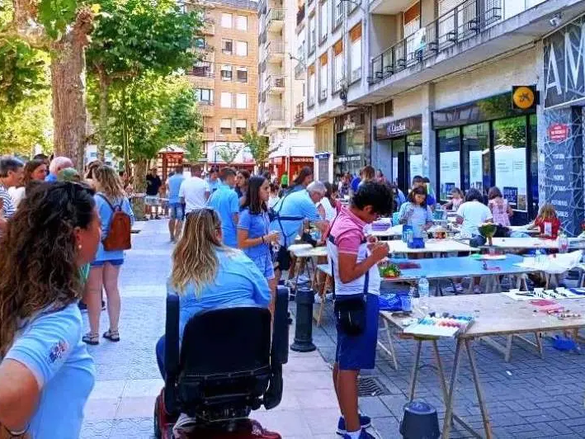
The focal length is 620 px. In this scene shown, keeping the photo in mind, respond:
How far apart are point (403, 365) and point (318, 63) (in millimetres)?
27091

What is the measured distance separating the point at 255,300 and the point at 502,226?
8.62m

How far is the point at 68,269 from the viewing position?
1.85 meters

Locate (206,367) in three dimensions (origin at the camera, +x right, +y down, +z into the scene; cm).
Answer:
(-44, 76, 321)

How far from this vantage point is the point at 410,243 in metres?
8.69

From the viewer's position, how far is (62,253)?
6.08 feet

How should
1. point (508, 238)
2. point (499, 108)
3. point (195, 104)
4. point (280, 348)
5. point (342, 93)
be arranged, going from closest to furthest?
point (280, 348) < point (508, 238) < point (499, 108) < point (342, 93) < point (195, 104)

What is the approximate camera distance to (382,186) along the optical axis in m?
4.11

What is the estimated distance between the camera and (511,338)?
21.1 feet

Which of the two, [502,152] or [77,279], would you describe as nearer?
[77,279]

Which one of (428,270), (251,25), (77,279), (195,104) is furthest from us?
(251,25)

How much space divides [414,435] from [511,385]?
193 centimetres

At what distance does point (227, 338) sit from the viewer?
317 centimetres

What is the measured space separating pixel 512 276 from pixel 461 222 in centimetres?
284

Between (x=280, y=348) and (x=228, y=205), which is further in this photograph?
(x=228, y=205)

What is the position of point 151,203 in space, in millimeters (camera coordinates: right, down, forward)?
(-5424, -620, 24426)

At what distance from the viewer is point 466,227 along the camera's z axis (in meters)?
10.4

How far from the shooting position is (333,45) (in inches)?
1121

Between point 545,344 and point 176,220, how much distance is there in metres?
11.4

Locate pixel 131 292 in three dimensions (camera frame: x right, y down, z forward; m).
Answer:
(-2.46, 1.12, 9.73)

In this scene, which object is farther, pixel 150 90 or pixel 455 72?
pixel 150 90

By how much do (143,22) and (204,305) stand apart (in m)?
16.3

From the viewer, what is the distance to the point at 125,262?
12.6 meters
